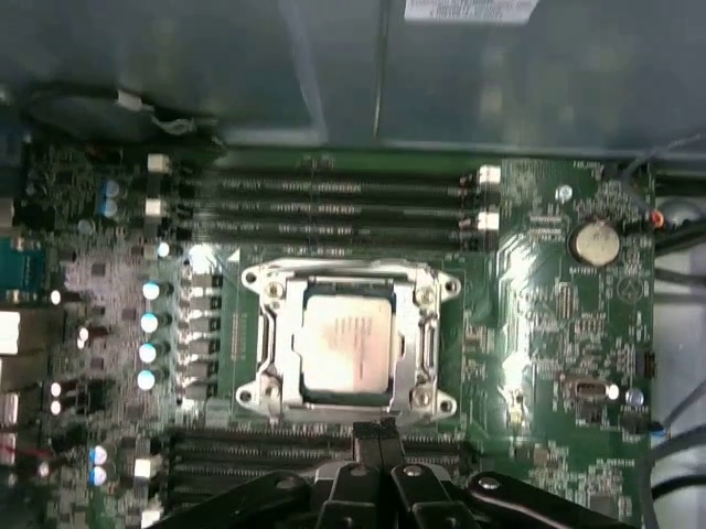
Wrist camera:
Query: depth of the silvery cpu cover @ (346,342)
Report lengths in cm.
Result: 19.8 cm.
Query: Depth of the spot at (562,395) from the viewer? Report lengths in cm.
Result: 20.3 cm.
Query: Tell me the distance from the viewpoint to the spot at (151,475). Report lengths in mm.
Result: 188 mm.
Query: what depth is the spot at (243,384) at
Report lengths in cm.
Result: 20.6 cm.
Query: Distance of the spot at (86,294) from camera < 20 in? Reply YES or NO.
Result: YES.
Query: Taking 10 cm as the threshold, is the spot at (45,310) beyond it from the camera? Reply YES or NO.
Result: YES.
